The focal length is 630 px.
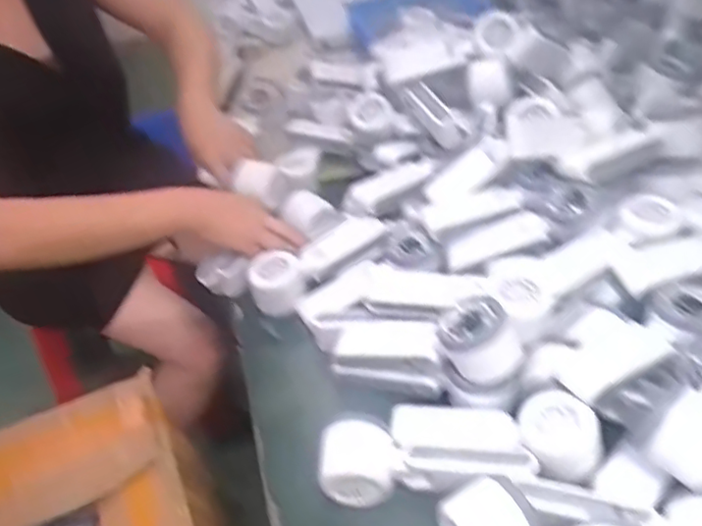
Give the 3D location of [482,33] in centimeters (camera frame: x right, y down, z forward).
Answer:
(15.2, -26.6, 73.7)

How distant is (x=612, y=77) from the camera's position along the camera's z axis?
803 mm

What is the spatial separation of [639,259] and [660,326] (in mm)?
67

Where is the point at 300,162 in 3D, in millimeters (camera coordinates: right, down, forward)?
(-68, -135, 841)

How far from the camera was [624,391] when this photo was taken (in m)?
0.53

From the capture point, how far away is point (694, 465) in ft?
1.47

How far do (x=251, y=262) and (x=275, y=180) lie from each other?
10.6 cm

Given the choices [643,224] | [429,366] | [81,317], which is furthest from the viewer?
[81,317]

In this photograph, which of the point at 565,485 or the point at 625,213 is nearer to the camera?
the point at 565,485

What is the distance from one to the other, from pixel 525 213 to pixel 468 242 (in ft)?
0.21

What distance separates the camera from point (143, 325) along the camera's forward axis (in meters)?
0.93

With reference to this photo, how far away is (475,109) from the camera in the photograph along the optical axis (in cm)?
75.5

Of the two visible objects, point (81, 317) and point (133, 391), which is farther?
point (81, 317)

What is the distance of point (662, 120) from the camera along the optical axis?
66.1cm

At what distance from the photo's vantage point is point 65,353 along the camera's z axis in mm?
1543

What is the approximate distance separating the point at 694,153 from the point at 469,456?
400 mm

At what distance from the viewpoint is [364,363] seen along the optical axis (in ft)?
1.90

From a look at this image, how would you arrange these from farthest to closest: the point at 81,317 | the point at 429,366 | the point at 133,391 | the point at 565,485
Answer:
the point at 81,317, the point at 133,391, the point at 429,366, the point at 565,485

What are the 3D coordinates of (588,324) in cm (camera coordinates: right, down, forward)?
(21.8, 5.6, 59.0)

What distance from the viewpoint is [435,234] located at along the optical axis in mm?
667

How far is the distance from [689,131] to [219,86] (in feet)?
2.17

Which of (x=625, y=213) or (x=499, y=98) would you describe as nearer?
(x=625, y=213)

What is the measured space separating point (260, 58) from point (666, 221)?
2.601ft
